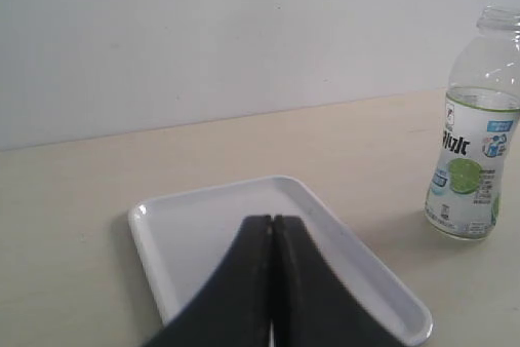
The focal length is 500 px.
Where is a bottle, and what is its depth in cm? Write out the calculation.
Location: (479, 147)
Endpoints: (458, 238), (504, 10)
Apparent size = sqrt((504 - 458)^2 + (238 - 10)^2) = 233 px
Actual size ≈ 22.1 cm
Distance from the camera = focal length * actual size / apparent size = 500 * 22.1 / 233 = 47.4 cm
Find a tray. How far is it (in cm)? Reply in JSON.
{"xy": [376, 278], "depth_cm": 43.7}
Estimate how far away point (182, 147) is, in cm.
66.1
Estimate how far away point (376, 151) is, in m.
0.681
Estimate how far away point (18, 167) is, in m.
0.595
